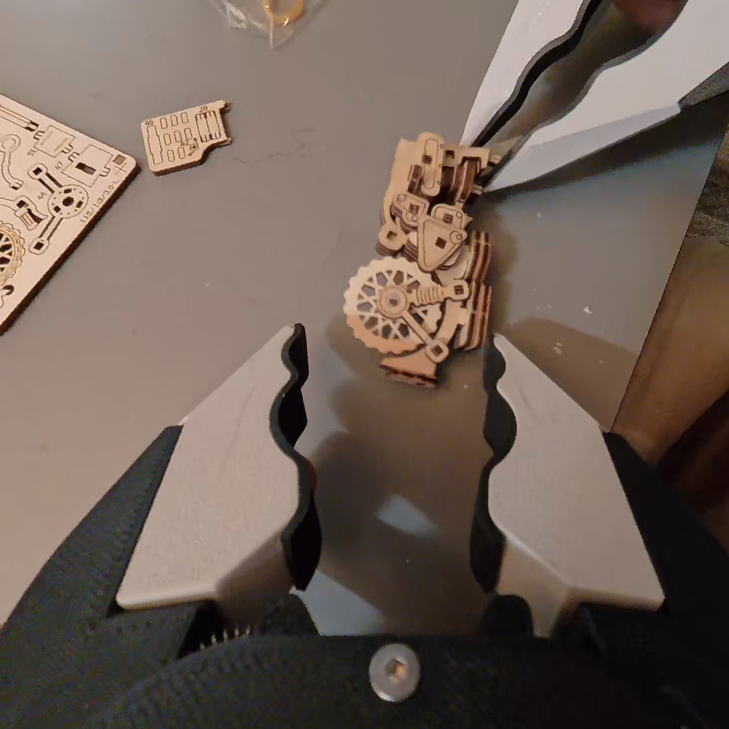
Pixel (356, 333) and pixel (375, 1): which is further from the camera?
Pixel (375, 1)

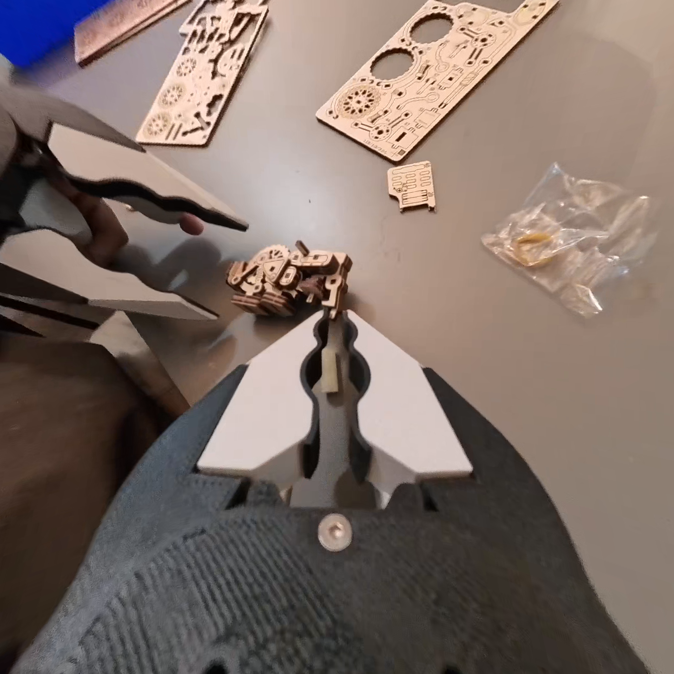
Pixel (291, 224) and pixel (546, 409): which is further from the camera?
Pixel (291, 224)

